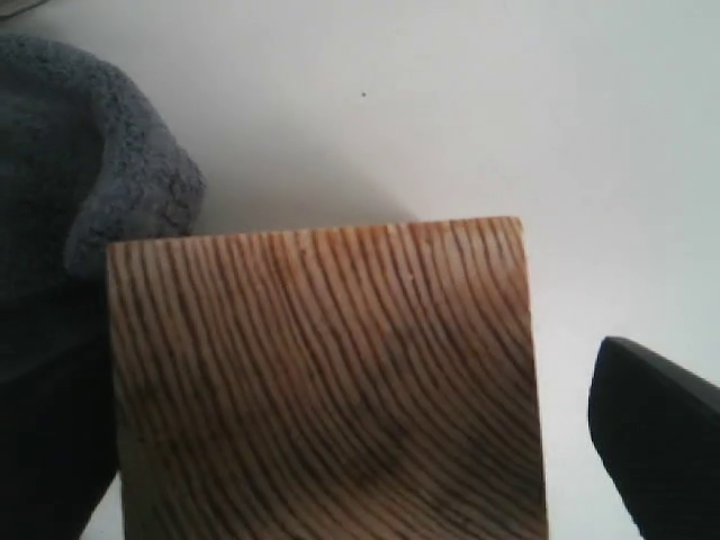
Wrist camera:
(1) How far away is the towel at (78,169) from the hand's fingertips, in inches? Use a full sentence.
Solution: From the fingertips, the distance to the towel at (78,169) comes to 3.9 inches.
